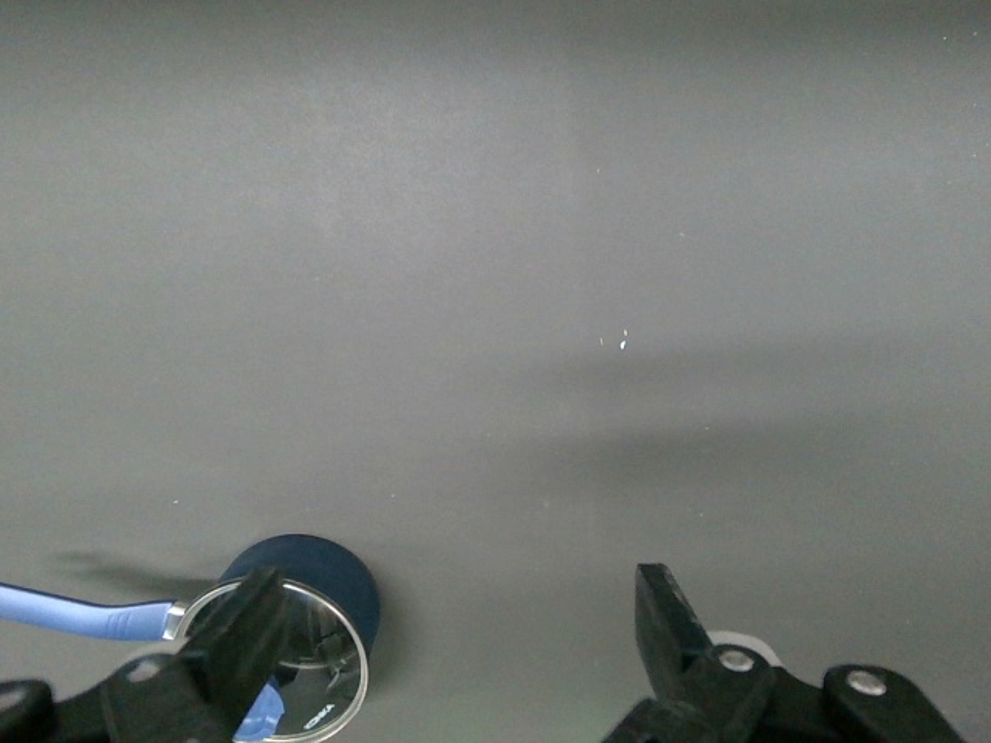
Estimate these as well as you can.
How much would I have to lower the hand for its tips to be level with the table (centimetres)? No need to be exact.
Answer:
Around 38cm
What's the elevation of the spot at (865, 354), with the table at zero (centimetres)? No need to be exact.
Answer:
Around 0cm
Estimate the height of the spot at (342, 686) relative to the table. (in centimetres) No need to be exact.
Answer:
Around 7cm
